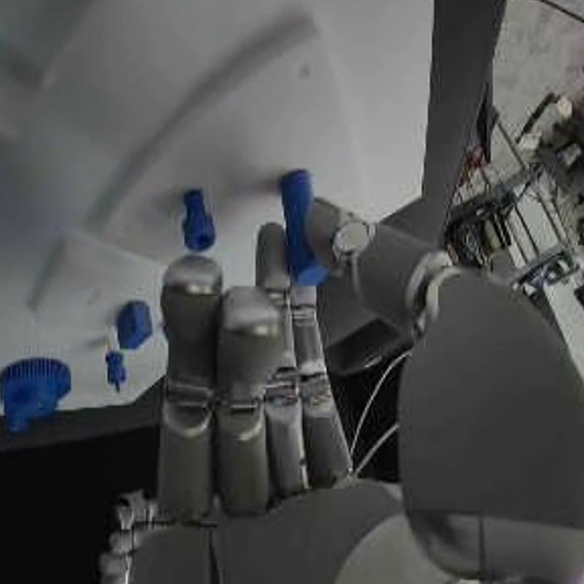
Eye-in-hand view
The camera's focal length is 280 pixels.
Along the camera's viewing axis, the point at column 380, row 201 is 0.199 metres out.
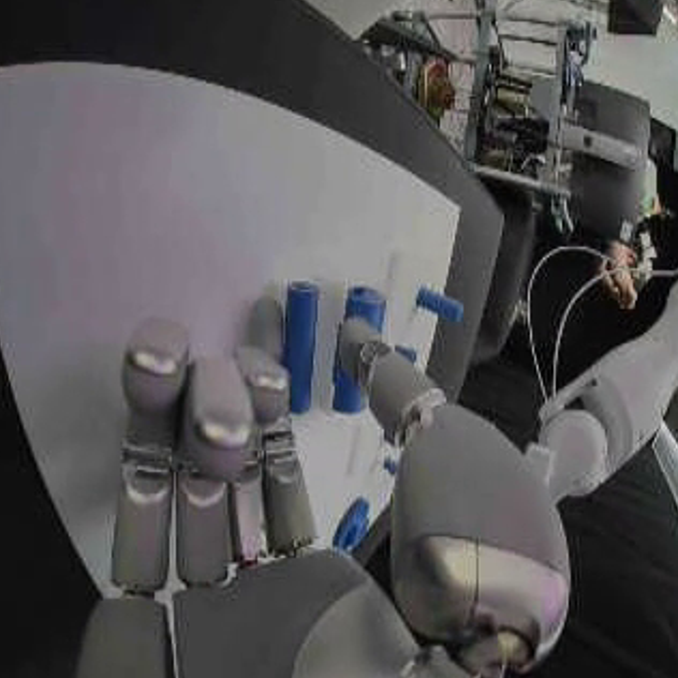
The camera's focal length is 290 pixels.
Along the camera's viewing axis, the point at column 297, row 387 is 0.149 metres out.
